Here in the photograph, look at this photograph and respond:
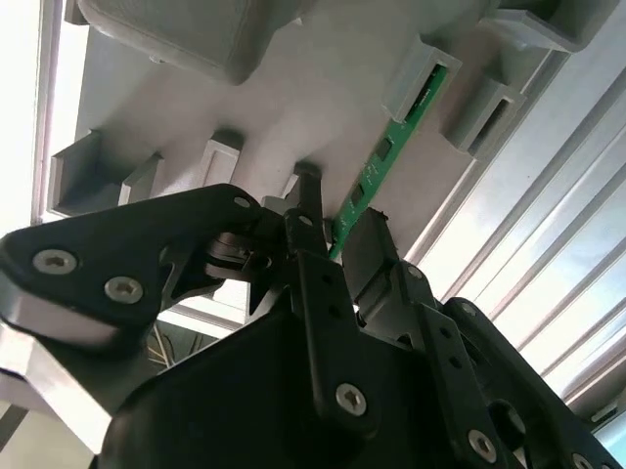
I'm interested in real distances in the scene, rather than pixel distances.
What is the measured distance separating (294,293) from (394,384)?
2.9cm

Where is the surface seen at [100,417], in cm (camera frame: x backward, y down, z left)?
(-6.2, 3.0, 3.4)

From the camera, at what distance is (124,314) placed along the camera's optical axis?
67 millimetres

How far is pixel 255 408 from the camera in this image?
0.06m

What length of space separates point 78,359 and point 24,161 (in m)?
0.22

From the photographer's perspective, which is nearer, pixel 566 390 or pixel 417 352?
pixel 417 352

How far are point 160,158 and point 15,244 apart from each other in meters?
0.16

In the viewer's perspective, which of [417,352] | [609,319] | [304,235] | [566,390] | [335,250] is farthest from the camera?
[566,390]

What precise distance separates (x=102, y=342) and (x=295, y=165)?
165 mm

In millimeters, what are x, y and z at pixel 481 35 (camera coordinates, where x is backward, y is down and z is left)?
(-184, -94, -82)

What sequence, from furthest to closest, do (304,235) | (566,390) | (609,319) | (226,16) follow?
(566,390)
(609,319)
(304,235)
(226,16)

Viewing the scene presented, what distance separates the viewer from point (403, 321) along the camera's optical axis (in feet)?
0.34

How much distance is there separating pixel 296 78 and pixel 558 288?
22.9 cm

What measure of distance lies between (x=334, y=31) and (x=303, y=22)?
0.01 meters

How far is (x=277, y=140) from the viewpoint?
0.694 feet

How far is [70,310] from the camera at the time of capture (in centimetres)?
6.4

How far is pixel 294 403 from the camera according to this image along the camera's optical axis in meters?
0.07

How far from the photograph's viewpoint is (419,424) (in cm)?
7.5

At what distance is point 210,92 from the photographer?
199 millimetres

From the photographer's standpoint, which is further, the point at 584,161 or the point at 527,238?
the point at 527,238

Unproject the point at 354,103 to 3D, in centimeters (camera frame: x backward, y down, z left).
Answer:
(-20.1, -6.7, -2.2)

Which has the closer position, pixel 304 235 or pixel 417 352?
pixel 417 352

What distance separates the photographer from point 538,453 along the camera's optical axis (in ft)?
0.28
